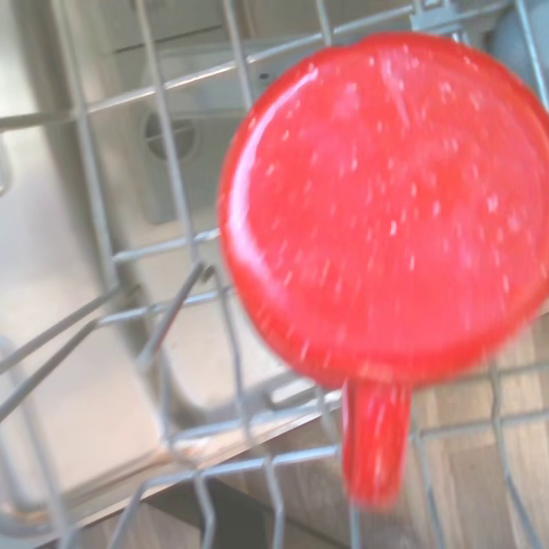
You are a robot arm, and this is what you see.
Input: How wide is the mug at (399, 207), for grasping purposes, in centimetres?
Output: Around 8.1 cm
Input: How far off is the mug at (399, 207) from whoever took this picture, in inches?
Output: Around 6.3 in
